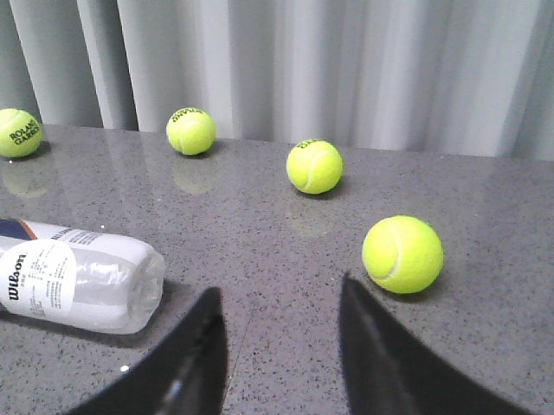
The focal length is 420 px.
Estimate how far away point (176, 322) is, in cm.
34.7
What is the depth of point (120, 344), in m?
0.329
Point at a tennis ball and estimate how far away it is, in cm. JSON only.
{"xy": [402, 255], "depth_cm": 34.2}
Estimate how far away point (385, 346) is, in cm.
8.1
